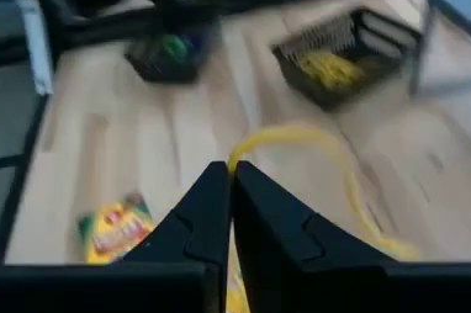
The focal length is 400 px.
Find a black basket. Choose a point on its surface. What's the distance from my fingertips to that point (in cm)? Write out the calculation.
Where the fingertips would meet: at (239, 184), depth ≈ 10.9 cm
Black basket: at (365, 37), depth ≈ 53.9 cm
Forward = object depth − fingertip depth = 53.9 − 10.9 = 43.0 cm
Right of the fingertips ≈ 21.2 cm
Down from the fingertips ≈ -12.4 cm
Total distance = √(forward² + right² + down²) = √(43.0² + 21.2² + (-12.4)²) = 49.5 cm
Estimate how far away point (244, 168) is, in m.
0.099
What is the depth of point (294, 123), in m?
0.472
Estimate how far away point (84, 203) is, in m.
0.437
